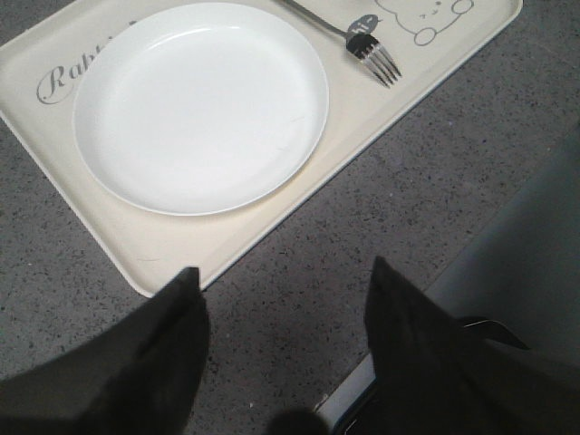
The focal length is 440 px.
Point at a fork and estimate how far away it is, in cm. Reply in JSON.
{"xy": [372, 53], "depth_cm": 33.7}
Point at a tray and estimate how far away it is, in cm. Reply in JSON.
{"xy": [430, 40], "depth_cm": 35.7}
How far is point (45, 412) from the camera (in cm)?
5.9
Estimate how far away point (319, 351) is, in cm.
26.6
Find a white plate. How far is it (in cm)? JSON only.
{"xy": [202, 104], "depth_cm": 34.0}
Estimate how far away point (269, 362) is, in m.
0.265
